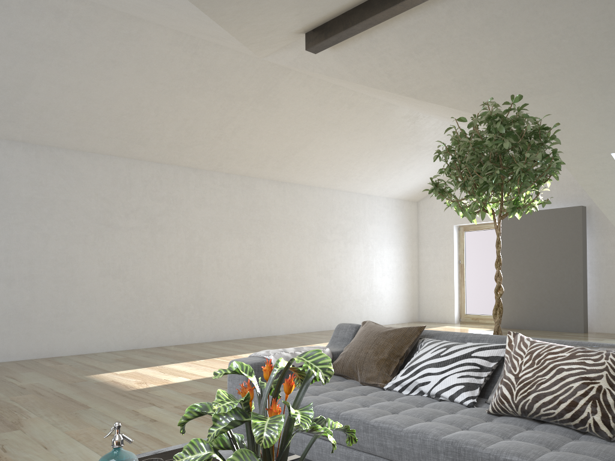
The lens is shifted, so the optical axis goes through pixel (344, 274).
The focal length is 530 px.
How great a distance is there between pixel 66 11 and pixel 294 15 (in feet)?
7.42

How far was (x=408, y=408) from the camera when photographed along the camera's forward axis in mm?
2350

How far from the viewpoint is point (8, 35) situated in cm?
525

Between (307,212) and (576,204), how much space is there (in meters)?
4.96

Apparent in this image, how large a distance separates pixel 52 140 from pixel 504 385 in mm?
6837

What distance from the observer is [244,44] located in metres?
5.48

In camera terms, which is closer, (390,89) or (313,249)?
(390,89)

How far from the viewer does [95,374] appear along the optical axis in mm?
5623

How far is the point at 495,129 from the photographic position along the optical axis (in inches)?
109

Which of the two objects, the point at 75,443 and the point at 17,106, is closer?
the point at 75,443

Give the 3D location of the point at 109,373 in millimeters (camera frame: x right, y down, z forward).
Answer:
(-2522, 1057, 5725)

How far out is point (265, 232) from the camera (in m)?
9.38

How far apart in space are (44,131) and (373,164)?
541cm

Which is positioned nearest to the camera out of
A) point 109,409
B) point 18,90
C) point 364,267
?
point 109,409

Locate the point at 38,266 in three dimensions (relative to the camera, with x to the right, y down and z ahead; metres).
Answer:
(-3.96, -0.11, 6.88)

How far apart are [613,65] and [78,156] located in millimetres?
6577

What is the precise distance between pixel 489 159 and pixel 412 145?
7030mm

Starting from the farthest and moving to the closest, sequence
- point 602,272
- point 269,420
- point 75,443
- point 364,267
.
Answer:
point 364,267 → point 602,272 → point 75,443 → point 269,420

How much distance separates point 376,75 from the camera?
625 cm

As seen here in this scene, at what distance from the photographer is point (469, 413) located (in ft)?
7.33

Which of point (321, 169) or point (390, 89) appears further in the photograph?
point (321, 169)

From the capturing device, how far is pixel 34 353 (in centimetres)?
684

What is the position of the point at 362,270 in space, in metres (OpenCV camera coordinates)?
(0.37, -0.09, 11.06)
